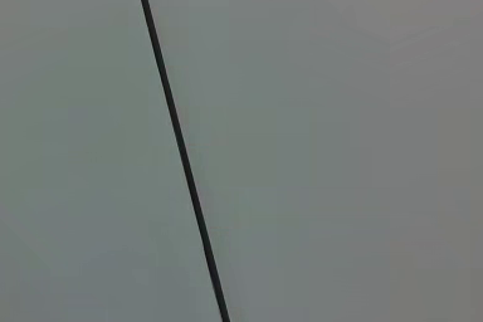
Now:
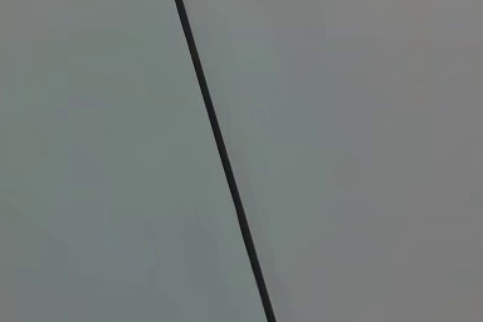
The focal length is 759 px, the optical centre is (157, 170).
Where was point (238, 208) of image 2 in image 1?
[200, 213]
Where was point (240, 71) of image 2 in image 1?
[205, 80]
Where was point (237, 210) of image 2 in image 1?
[198, 215]
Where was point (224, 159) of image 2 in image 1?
[187, 165]
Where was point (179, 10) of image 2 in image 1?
[147, 20]
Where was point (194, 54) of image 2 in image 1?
[161, 63]
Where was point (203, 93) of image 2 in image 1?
[168, 101]
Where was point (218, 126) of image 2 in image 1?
[182, 133]
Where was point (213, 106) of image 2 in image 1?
[178, 114]
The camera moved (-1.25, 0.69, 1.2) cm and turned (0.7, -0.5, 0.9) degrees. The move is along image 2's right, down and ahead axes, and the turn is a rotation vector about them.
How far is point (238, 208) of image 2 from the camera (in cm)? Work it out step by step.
Match in image 1: (200, 213)
Lens distortion: small
Corrected for the turn = (200, 213) rotated by (-0.7, 0.5, -0.9) degrees = (207, 222)
Disparity in x = 207 - 238 = -31 px
Pixels from centre = 207 - 157 = 50 px
Depth = (focal length * move right - pixels from centre * move ahead) / disparity = (759 * (-1.25) - 50 * 1.2) / (-31) = (-948.75 - 60) / (-31) = -1008.75 / (-31) = 32.5 cm
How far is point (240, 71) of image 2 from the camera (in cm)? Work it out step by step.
Match in image 1: (205, 80)
Lens distortion: small
Corrected for the turn = (205, 80) rotated by (-0.7, 0.5, -0.9) degrees = (210, 89)
Disparity in x = 210 - 240 = -30 px
Pixels from centre = 210 - 157 = 53 px
Depth = (focal length * move right - pixels from centre * move ahead) / disparity = (759 * (-1.25) - 53 * 1.2) / (-30) = (-948.75 - 63.6) / (-30) = -1012.35 / (-30) = 33.7 cm
